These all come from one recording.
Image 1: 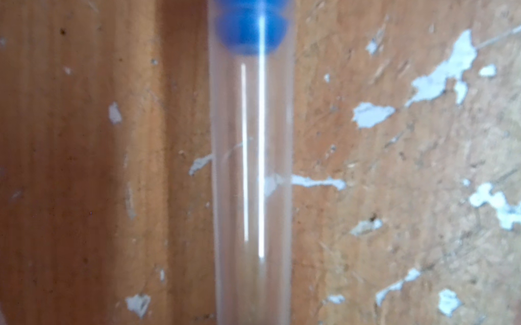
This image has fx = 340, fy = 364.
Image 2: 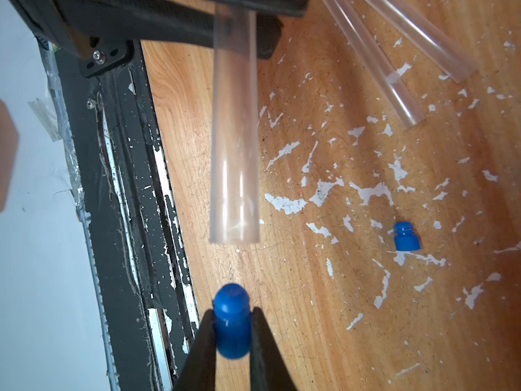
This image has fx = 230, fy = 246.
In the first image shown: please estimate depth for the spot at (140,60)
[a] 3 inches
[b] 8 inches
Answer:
[a] 3 inches
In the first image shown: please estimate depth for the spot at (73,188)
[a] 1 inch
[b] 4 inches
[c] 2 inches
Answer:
[b] 4 inches
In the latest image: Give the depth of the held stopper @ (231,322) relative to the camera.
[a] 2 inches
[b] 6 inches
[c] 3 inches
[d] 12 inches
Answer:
[c] 3 inches
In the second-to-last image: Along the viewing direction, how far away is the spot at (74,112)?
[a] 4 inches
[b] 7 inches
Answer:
[a] 4 inches
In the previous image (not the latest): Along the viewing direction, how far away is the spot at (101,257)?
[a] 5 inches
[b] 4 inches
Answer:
[b] 4 inches
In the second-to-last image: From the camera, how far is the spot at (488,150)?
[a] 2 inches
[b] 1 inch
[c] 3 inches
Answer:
[c] 3 inches
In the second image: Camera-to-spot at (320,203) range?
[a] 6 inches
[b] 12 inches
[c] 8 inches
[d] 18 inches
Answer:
[c] 8 inches
